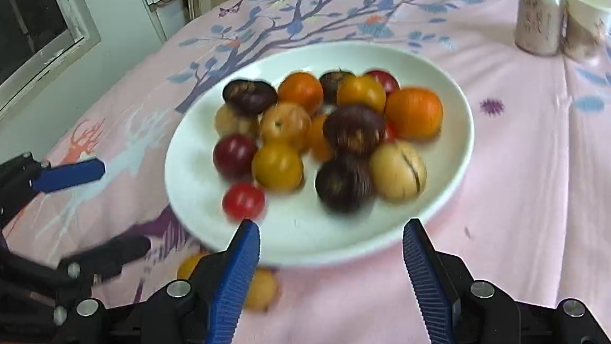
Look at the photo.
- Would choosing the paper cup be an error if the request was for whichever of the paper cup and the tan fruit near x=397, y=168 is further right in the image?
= no
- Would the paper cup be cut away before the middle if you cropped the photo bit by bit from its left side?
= no
